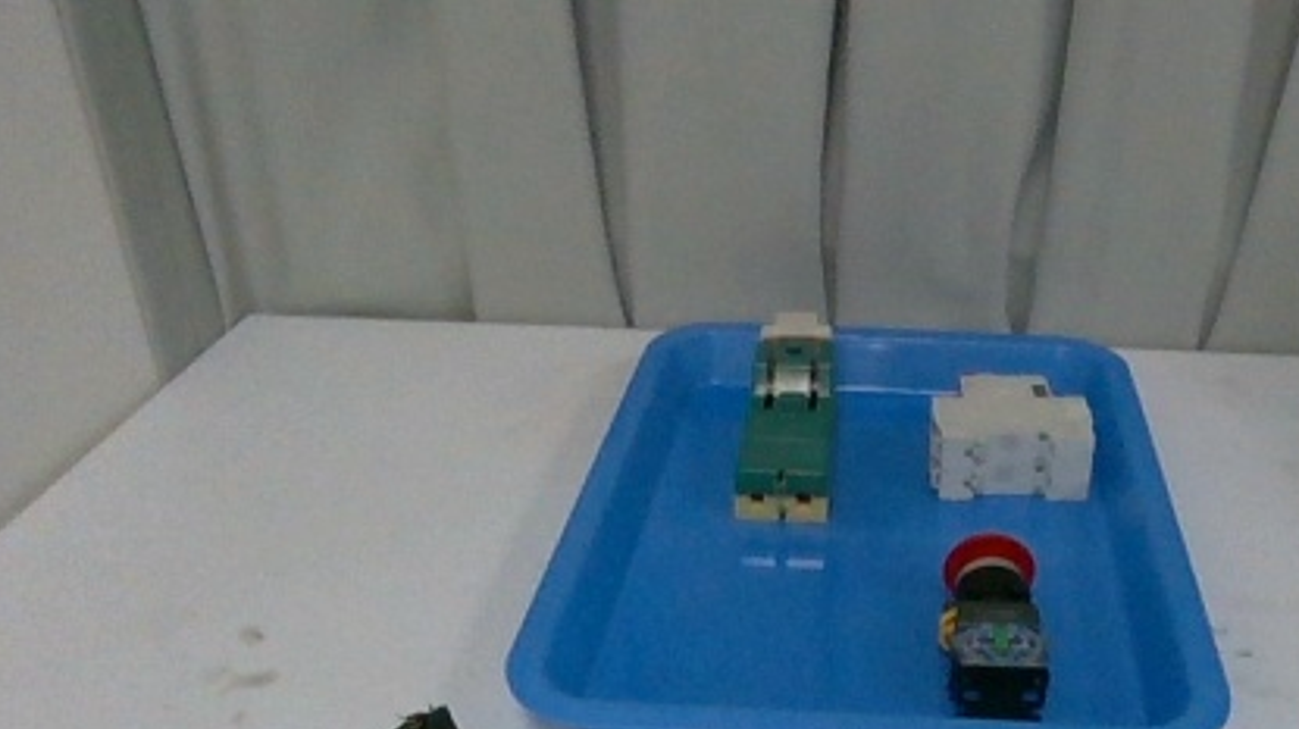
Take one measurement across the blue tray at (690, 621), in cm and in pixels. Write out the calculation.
True size: about 26.1 cm
Edges: (564, 530), (1183, 557)
Apparent size = sqrt((1183 - 564)^2 + (557 - 530)^2) = 620 px
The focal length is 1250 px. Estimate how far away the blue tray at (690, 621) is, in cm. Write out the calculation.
Depth = focal length * true size / apparent size = 1250 * 26.1 / 620 = 52.6 cm
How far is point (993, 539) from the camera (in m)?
0.51
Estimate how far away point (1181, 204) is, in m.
0.69
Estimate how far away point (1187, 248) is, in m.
0.71
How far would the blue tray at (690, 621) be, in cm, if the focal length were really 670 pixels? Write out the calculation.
Depth = focal length * true size / apparent size = 670 * 26.1 / 620 = 28.2 cm
